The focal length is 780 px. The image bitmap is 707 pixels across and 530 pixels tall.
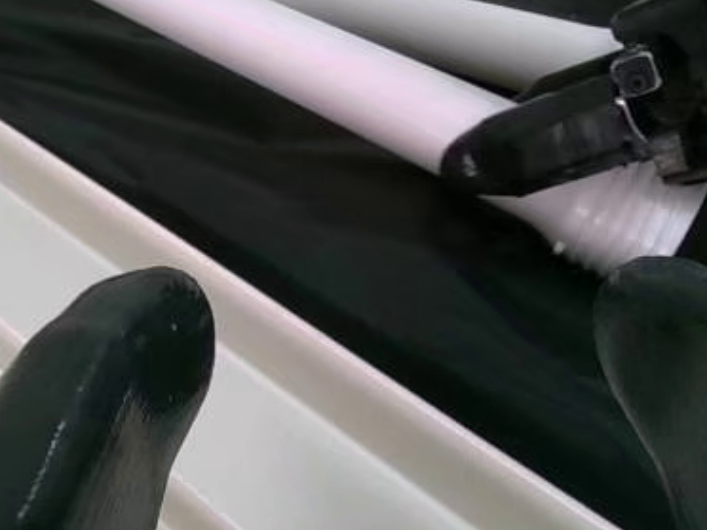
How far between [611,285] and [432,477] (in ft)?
0.312

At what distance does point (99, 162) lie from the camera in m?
0.282

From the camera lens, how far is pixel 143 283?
8.8 centimetres

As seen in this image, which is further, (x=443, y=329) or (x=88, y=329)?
(x=443, y=329)

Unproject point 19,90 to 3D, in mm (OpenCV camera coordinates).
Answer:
(-140, -73, 318)

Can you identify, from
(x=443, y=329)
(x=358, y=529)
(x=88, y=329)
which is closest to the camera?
(x=88, y=329)

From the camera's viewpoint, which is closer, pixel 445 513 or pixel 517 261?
pixel 445 513

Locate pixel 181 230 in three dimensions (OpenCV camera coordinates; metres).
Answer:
(-0.057, -0.012, 0.256)

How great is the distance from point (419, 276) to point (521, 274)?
0.110 ft

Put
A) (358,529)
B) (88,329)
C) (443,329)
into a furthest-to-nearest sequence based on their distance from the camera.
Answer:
(443,329) → (358,529) → (88,329)

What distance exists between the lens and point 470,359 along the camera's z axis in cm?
22.0

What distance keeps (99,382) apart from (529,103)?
0.197 meters

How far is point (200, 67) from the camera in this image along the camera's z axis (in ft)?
1.127

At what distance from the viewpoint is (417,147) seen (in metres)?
0.269

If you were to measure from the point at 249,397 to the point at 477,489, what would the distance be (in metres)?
0.063

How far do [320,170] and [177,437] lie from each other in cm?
20.7

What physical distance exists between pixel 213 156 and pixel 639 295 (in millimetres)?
222

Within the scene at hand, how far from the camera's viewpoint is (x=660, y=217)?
0.247 metres

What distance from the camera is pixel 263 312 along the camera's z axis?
0.204 metres

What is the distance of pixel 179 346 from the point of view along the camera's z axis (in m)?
0.088

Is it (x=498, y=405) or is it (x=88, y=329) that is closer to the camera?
(x=88, y=329)

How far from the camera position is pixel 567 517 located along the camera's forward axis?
16.1 centimetres

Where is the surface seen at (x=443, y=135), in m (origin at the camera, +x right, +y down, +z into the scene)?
(0.030, -0.044, 0.261)
